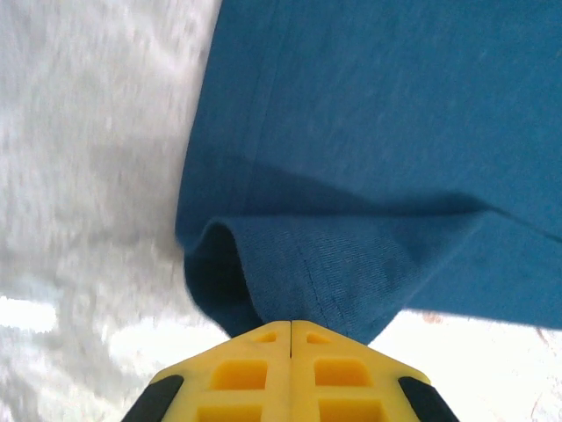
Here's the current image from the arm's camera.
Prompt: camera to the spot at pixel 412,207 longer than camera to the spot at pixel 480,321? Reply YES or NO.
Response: NO

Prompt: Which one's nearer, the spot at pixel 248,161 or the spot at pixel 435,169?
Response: spot at pixel 248,161

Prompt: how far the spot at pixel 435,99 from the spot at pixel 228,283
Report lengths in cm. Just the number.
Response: 13

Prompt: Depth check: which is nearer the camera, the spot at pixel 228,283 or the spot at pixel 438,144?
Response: spot at pixel 228,283

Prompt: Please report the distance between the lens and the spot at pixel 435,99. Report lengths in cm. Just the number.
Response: 16

